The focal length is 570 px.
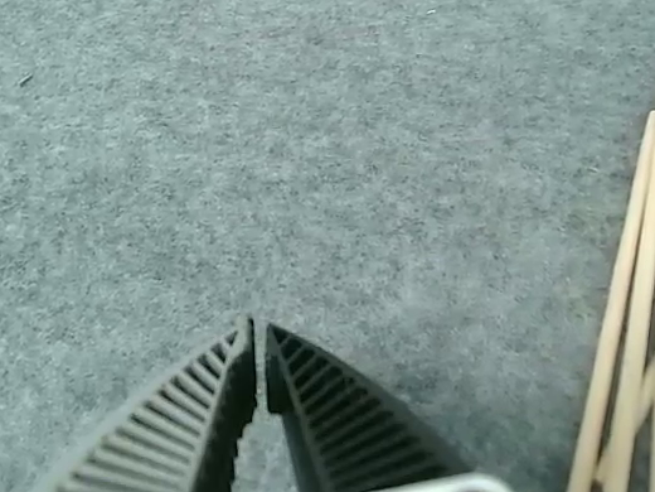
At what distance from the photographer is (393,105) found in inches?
8.61

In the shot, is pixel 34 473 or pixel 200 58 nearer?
pixel 34 473

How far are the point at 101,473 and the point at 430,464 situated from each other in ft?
0.159

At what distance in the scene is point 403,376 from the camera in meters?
0.168

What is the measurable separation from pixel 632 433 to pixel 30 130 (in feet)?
0.778

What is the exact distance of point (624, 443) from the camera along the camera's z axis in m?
0.150

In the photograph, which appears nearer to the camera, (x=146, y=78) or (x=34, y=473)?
(x=34, y=473)

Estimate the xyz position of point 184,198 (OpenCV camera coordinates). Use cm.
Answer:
(-5.3, -1.7, 20.7)

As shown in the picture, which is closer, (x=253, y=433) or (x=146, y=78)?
(x=253, y=433)

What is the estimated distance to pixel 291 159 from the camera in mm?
211

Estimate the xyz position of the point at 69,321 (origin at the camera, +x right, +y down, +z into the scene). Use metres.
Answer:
(-0.086, 0.025, 0.188)

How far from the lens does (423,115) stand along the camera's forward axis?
0.214m

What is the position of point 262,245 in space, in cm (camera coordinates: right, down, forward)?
(-2.2, 0.0, 19.4)

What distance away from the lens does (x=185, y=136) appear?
22.2cm

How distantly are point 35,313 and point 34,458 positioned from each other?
0.048 meters

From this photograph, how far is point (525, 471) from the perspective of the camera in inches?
6.03

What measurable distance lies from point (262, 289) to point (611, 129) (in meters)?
0.134

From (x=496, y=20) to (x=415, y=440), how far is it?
194 millimetres

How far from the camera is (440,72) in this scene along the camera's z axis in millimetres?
223

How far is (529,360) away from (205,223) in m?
0.114

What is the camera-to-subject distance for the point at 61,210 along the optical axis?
211 millimetres
